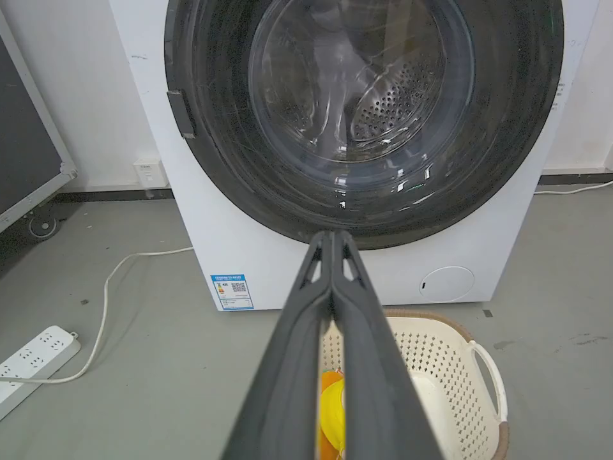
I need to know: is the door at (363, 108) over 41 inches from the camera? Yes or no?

No.

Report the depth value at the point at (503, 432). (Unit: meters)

Depth: 0.345 meters.

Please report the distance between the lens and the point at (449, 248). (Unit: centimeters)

The camera is 56.4 centimeters from the point at (449, 248).

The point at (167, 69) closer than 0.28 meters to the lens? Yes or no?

No.

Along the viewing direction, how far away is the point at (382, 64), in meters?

0.422 meters from the camera.

